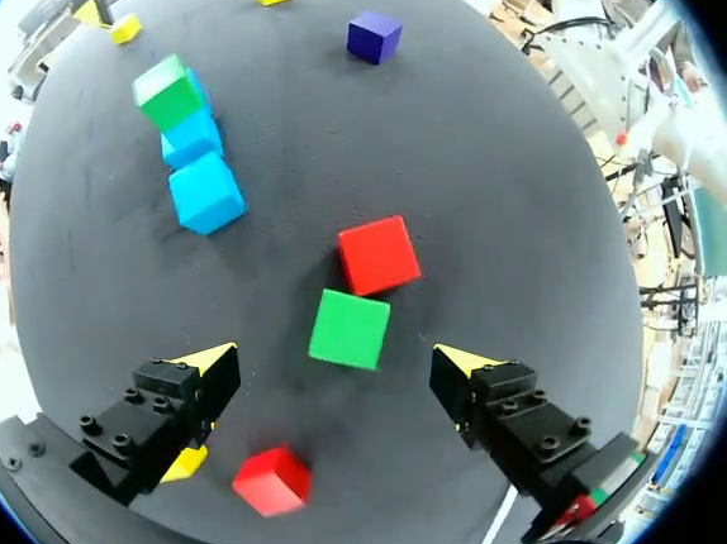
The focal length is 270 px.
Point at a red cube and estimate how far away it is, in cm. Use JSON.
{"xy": [376, 251], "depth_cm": 11.7}
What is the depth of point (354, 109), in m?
0.162
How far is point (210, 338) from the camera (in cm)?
13.7
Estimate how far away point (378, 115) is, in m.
0.161
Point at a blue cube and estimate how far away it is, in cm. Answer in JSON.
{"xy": [208, 197], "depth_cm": 11.9}
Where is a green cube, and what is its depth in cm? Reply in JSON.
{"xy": [351, 321], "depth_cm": 11.2}
